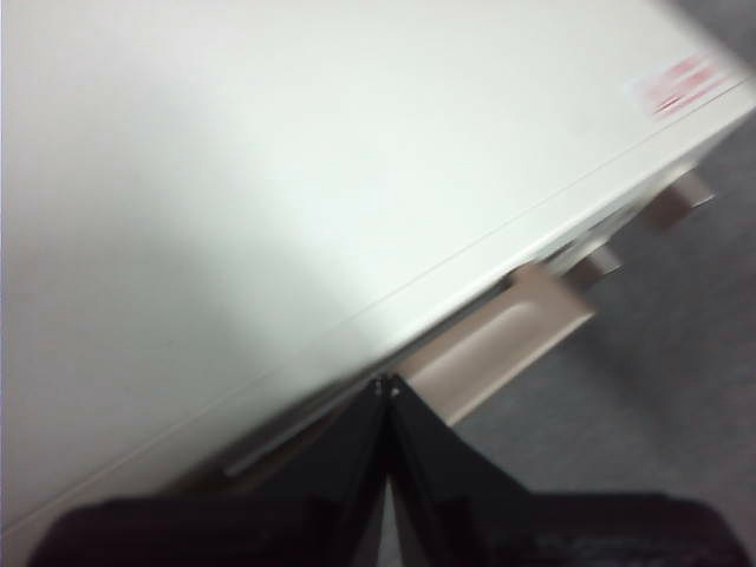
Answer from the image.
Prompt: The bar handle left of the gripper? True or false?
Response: false

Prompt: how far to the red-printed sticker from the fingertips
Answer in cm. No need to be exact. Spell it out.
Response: eighteen centimetres

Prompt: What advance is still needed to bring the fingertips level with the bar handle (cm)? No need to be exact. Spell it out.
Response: four centimetres

